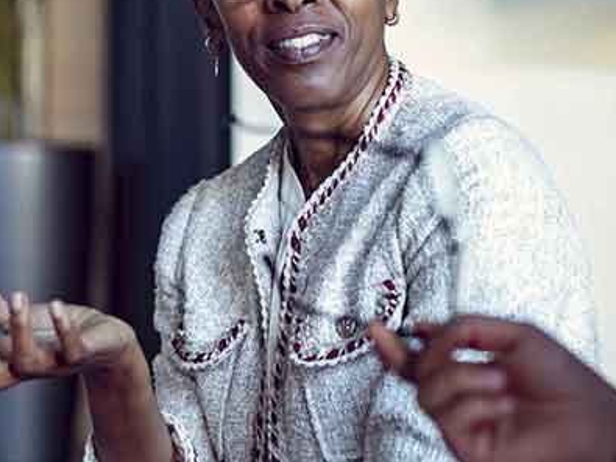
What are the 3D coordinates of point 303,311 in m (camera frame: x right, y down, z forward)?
(0.00, 0.07, 1.79)

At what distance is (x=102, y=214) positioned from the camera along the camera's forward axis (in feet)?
21.7

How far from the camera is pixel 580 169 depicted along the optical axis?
454cm

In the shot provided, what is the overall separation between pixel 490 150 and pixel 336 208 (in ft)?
0.57

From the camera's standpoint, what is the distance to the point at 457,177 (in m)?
1.72

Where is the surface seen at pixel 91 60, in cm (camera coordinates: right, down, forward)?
(-83, -65, 818)

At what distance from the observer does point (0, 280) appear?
5.34 metres

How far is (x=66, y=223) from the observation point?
213 inches

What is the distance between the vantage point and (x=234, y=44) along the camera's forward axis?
6.39ft

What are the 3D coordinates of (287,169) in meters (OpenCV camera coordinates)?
(-0.02, -0.06, 1.96)

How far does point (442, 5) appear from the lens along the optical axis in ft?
14.7

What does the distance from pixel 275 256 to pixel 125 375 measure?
0.17 m

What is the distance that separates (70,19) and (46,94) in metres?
0.31

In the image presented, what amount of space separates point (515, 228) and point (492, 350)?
50 centimetres

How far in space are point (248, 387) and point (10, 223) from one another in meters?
3.54

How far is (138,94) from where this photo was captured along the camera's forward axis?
5956mm

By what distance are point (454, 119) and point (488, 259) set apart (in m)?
0.18

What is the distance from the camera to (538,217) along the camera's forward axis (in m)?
1.72
